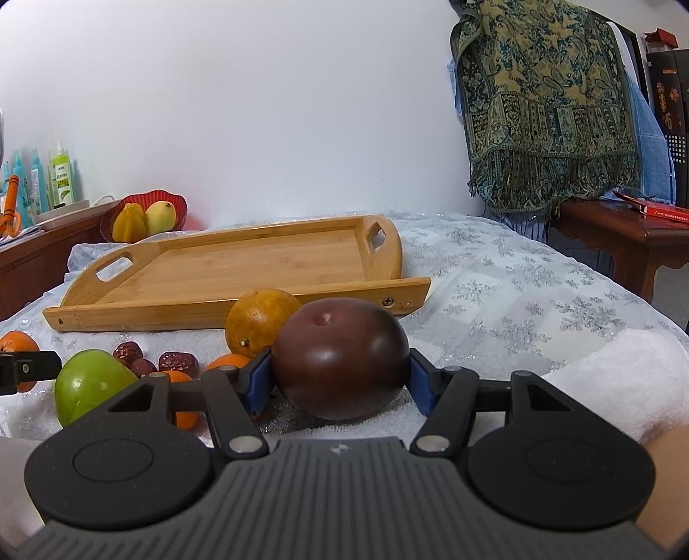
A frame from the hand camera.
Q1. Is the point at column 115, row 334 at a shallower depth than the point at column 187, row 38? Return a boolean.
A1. True

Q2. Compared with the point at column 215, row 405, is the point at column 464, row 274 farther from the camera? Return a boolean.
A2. True

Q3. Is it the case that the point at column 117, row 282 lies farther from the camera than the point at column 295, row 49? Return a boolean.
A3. False

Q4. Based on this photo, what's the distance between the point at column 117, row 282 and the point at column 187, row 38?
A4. 70.8 centimeters

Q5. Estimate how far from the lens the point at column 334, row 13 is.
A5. 60.8 centimeters

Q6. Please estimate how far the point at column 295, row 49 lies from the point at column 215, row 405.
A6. 82.3 centimeters

